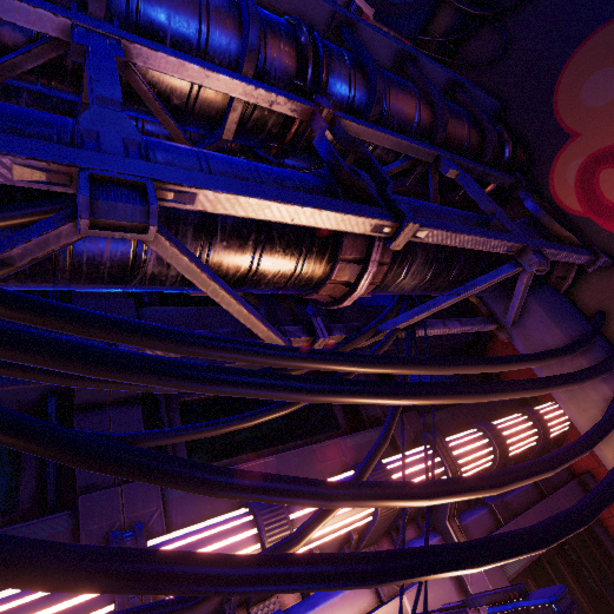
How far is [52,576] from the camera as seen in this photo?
5.59ft

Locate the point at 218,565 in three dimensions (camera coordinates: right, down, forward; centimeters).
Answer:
(-43, 128, 196)

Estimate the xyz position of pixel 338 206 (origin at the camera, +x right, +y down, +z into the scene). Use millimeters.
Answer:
(284, -874, 3230)

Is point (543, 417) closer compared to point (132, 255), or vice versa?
point (132, 255)

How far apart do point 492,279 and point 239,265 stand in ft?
11.2

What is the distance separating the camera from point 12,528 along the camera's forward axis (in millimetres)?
4336

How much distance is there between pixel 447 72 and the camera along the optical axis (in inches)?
289

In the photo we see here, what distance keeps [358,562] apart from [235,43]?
518 cm

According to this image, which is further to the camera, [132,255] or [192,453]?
[192,453]

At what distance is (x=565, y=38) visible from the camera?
746 centimetres

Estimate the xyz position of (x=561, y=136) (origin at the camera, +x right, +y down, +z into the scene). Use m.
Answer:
(5.41, -3.63, 7.58)

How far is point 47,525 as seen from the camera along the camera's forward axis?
4.47 m

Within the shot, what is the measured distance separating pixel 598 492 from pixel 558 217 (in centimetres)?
551

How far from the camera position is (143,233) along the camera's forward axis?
227cm

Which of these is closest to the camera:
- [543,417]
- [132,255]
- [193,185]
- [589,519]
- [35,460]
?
[193,185]

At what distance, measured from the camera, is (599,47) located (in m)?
6.96

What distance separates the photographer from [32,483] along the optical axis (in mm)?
5081

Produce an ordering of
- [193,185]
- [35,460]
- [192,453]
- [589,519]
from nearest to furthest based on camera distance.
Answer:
[193,185] < [589,519] < [35,460] < [192,453]

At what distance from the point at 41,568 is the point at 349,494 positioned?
1.75m

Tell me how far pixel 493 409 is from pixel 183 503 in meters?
7.38

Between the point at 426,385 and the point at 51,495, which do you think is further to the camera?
the point at 51,495

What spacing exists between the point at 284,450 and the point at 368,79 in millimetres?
6209

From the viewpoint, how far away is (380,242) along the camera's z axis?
3955mm
